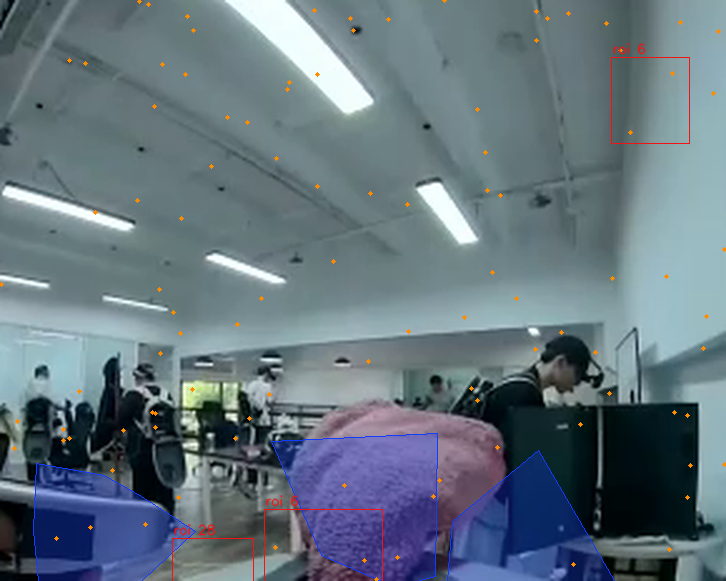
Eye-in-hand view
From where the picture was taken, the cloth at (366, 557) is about 0.08 metres away.
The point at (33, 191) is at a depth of 2.51 metres.
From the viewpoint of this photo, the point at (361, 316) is 5.21 metres away.
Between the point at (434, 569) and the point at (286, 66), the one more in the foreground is the point at (434, 569).
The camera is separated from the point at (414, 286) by 5.09 metres.
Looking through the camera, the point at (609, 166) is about 2.90 metres away.
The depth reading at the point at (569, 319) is 4.14 metres.
